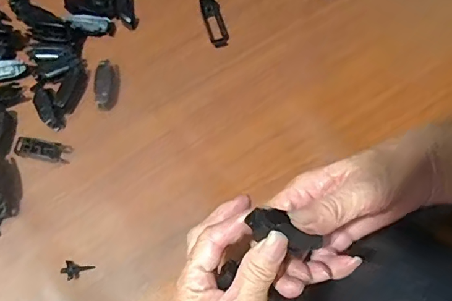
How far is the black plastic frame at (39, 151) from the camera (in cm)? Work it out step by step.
Edges: (16, 142), (71, 152)
Physical span ≈ 5.4 cm
Apparent span = √((71 - 16)² + (152 - 142)²) = 56 px
Focal length ≈ 440 px
Distance = focal length × physical span / apparent span = 440 × 5.4 / 56 = 42.4 cm
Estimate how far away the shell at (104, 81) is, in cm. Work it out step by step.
Edges: (106, 60), (102, 108)
Physical span ≈ 4.9 cm
Apparent span = √((106 - 102)² + (108 - 60)²) = 48 px
Distance = focal length × physical span / apparent span = 440 × 4.9 / 48 = 44.9 cm
